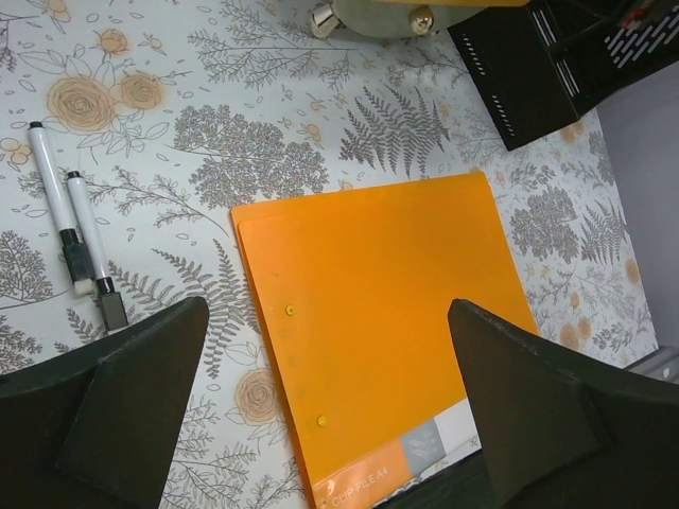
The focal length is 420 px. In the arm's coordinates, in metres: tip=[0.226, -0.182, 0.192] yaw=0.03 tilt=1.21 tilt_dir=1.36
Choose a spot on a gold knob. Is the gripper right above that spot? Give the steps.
Gold knob: at (420, 16)
Where the gripper would land: (197, 337)
Offset right in the image ≈ 0.153 m
Offset up in the image ≈ 0.290 m
Image right, in the arm's axes = (cos(yaw), sin(yaw)) = (cos(0.03), sin(0.03)) = (1.000, 0.030)
Image up, in the arm's axes = (-sin(yaw), cos(yaw)) = (-0.030, 1.000)
Move = offset right · image right + offset up · image up = 0.153 · (1.000, 0.030) + 0.290 · (-0.030, 1.000) = (0.144, 0.295) m
Target = tip + move = (0.226, -0.182) + (0.144, 0.295) = (0.370, 0.113) m
Distance to move = √(0.144² + 0.295²) = 0.328 m
Lined up (within 0.02 m)? 0.328 ≥ 0.02, so no
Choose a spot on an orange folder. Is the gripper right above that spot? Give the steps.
Orange folder: at (357, 273)
Where the gripper would land: (197, 337)
Offset right in the image ≈ 0.128 m
Offset up in the image ≈ 0.060 m
Image right, in the arm's axes = (cos(yaw), sin(yaw)) = (cos(0.03), sin(0.03)) = (1.000, 0.030)
Image up, in the arm's axes = (-sin(yaw), cos(yaw)) = (-0.030, 1.000)
Move = offset right · image right + offset up · image up = 0.128 · (1.000, 0.030) + 0.060 · (-0.030, 1.000) = (0.126, 0.064) m
Target = tip + move = (0.226, -0.182) + (0.126, 0.064) = (0.352, -0.118) m
Distance to move = √(0.126² + 0.064²) = 0.141 m
Lined up (within 0.02 m)? 0.141 ≥ 0.02, so no
